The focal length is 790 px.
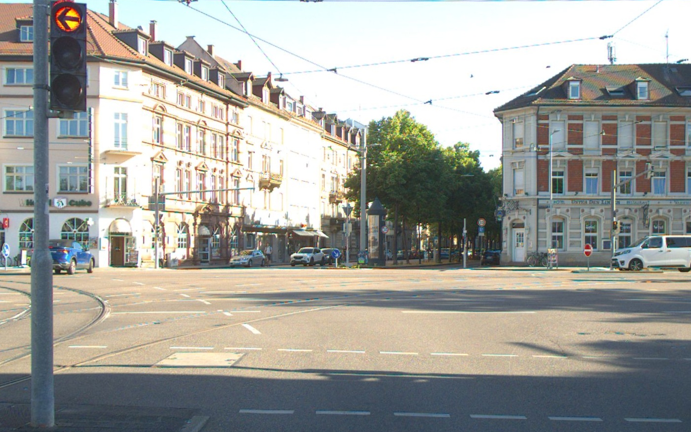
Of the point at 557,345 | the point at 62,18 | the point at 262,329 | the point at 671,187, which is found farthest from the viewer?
the point at 671,187

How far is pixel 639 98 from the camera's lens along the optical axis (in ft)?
190

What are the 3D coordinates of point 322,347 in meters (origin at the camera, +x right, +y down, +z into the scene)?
(-0.31, 1.73, 10.91)

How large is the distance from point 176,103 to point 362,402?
60354 millimetres

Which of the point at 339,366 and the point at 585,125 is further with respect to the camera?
the point at 585,125

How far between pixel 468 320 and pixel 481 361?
16.5ft

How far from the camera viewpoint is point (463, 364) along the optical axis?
9810 millimetres

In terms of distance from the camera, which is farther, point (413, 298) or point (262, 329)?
point (413, 298)

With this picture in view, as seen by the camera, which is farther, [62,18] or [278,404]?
[278,404]

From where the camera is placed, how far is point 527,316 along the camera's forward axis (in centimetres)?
1601

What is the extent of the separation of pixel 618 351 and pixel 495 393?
3.92 m

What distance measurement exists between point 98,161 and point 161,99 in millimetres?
7525

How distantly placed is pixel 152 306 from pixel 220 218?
55.1 m

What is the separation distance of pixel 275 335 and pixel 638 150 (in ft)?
168

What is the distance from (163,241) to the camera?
63.0m

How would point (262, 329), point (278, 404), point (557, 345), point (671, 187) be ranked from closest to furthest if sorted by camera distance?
point (278, 404) → point (557, 345) → point (262, 329) → point (671, 187)

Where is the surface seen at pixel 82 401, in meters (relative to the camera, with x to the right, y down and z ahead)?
(-2.38, 1.60, 7.22)

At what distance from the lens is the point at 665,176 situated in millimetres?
57754

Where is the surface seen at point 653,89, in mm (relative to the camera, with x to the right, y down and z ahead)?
(23177, -9047, 59256)

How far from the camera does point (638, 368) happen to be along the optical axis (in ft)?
31.7

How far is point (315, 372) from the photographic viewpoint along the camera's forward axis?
894cm

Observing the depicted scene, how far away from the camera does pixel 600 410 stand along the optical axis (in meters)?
7.30

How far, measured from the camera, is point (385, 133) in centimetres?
6904
